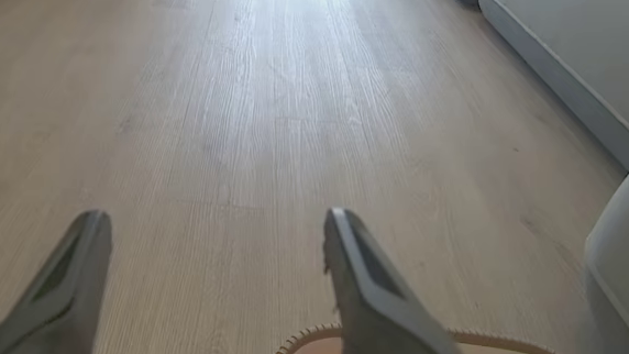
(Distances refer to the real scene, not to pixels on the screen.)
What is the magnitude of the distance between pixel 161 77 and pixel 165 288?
642 millimetres

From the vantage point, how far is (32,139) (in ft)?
3.04

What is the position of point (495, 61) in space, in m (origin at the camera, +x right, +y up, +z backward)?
(0.488, 0.321, -1.550)

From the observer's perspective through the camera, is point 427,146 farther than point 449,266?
Yes

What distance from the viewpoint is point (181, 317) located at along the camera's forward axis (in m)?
0.67

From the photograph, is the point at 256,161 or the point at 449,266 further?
the point at 256,161

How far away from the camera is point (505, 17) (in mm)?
1555

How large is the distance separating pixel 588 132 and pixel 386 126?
462 millimetres

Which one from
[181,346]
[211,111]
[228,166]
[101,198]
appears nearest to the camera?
[181,346]

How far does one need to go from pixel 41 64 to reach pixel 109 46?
187 mm

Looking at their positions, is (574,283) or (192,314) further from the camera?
(574,283)

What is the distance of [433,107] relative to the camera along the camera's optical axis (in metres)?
1.26

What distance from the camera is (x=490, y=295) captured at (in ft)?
2.63

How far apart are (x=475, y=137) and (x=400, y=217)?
1.161 feet

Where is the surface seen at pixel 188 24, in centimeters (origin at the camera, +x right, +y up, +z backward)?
(-35.8, 43.4, -147.6)

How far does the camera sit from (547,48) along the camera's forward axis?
1.33 meters

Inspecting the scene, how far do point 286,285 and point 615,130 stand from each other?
0.74 meters

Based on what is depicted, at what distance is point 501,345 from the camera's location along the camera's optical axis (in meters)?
0.54

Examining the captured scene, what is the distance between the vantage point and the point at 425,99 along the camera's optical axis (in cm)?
129.2

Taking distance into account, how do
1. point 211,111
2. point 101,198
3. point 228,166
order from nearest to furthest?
point 101,198, point 228,166, point 211,111

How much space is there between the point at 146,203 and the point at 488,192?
1.968 feet

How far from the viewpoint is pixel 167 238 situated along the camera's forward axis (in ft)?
2.57

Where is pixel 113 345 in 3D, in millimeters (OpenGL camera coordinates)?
(-240, -202, -617)
